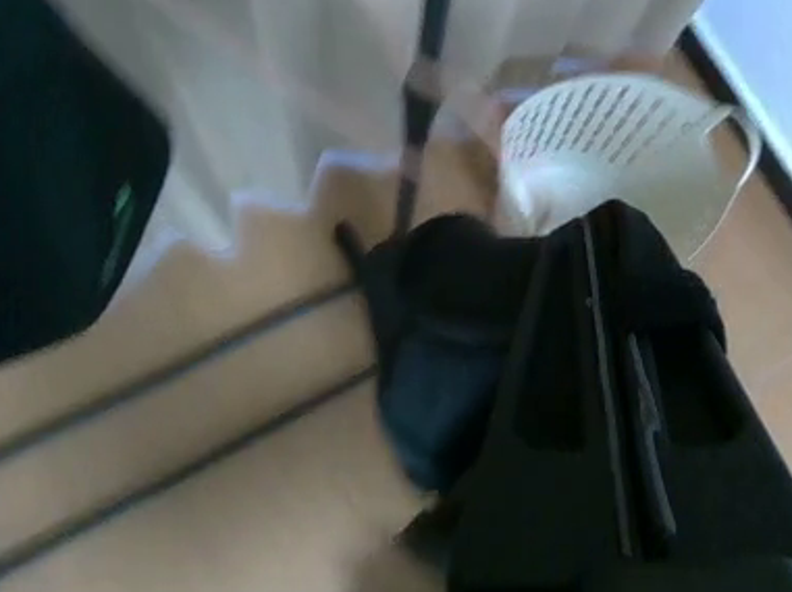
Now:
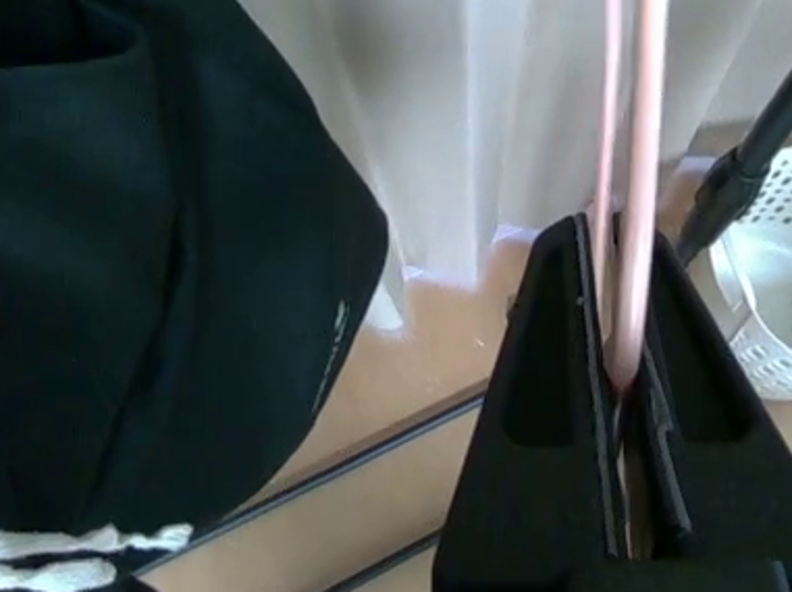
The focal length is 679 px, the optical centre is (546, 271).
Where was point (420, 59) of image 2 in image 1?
out of view
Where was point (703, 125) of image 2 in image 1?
[509, 59]
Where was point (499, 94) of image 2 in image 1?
[294, 21]
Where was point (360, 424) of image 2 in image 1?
[187, 338]
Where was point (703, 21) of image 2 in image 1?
out of view
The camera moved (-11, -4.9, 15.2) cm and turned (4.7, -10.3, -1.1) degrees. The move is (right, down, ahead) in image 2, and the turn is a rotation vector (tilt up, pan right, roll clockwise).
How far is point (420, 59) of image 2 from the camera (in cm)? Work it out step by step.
Match in image 1: out of view, so can't triangulate
Depth ≈ 72.6 cm
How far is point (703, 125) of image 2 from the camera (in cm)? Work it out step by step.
Match in image 1: (509, 59)
Lens distortion: small
With the camera's turn undone = (509, 59) rotated by (-4.7, 10.3, 1.1) degrees = (635, 118)
Parallax in x = 635 − 703 = -68 px
Pixels from centre = 635 − 546 = 89 px
Depth = (focal length × move right − pixels from centre × move ahead) ÷ parallax = (679 × (-11) − 89 × 15.2) ÷ (-68) = (-7469 − 1352.8) ÷ (-68) = -8821.8 ÷ (-68) = 129.7 cm
